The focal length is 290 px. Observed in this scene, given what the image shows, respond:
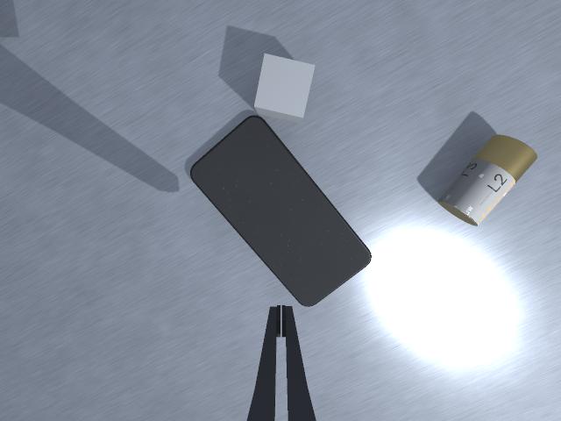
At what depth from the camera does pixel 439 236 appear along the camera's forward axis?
24.7 centimetres

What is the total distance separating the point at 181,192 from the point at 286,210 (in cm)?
8.8

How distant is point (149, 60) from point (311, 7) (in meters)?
0.129

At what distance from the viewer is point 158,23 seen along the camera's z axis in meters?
0.221

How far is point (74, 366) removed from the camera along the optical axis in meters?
0.273

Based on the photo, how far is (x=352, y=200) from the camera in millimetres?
243

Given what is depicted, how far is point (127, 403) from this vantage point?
11.02 inches

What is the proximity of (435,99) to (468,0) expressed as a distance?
71 mm

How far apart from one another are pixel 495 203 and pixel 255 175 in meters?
0.177

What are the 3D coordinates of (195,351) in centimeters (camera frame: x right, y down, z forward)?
(-7.8, 12.9, 26.9)

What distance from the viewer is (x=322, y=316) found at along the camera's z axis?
0.261 metres

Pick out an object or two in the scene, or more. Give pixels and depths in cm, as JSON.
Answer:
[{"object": "battery", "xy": [487, 178], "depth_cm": 20.8}, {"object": "phone", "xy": [280, 211], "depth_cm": 23.7}, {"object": "block", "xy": [283, 88], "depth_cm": 19.6}]

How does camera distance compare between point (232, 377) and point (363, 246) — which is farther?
point (232, 377)

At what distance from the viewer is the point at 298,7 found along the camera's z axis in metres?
0.218

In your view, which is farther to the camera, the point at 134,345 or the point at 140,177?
the point at 134,345

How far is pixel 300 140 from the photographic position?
0.771 feet

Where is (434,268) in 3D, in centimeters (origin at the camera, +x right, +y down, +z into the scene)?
(13.2, 5.0, 25.2)
